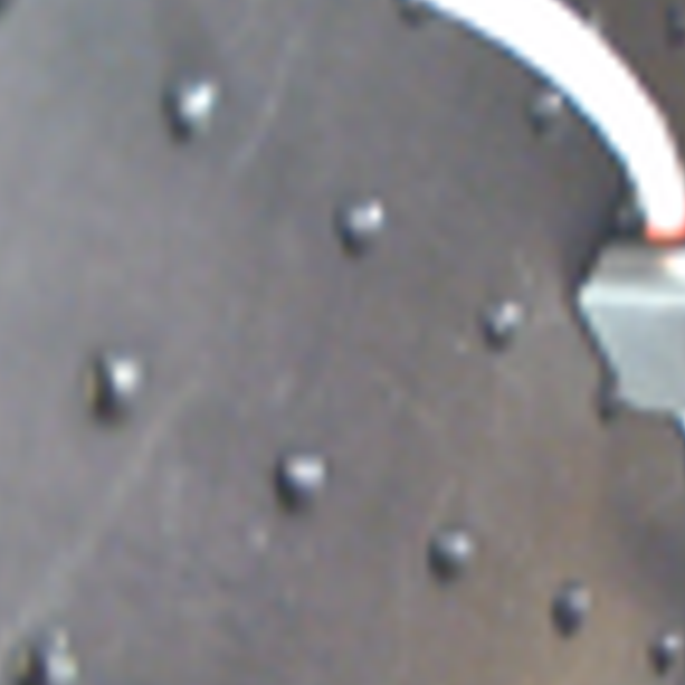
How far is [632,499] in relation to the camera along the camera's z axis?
152 mm

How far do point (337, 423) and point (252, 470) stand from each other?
0.012 metres

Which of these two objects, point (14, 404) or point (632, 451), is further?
point (632, 451)

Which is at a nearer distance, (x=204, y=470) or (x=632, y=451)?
(x=204, y=470)

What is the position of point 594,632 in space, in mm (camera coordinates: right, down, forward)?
(38, 34, 147)

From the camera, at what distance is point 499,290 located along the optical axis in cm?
13.6

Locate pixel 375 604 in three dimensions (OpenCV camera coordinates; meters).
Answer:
(0.004, 0.025, 0.125)

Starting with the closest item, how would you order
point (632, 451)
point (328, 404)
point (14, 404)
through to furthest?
point (14, 404), point (328, 404), point (632, 451)

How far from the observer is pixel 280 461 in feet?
0.385

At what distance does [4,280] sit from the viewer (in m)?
0.099

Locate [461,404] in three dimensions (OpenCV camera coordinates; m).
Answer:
(0.016, 0.006, 0.132)

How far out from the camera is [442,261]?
5.13 inches

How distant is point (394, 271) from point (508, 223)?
0.020m

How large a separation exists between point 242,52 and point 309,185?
0.015 meters

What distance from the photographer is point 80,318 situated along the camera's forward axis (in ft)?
0.341

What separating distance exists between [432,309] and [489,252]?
0.038 feet

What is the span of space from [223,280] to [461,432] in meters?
0.038

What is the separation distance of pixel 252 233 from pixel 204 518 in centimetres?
2.5

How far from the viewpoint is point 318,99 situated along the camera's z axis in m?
0.120

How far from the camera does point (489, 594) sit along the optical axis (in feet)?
0.444

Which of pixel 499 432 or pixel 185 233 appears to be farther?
pixel 499 432

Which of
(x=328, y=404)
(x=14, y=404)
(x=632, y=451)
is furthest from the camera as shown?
(x=632, y=451)

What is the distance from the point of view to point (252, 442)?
0.115 metres
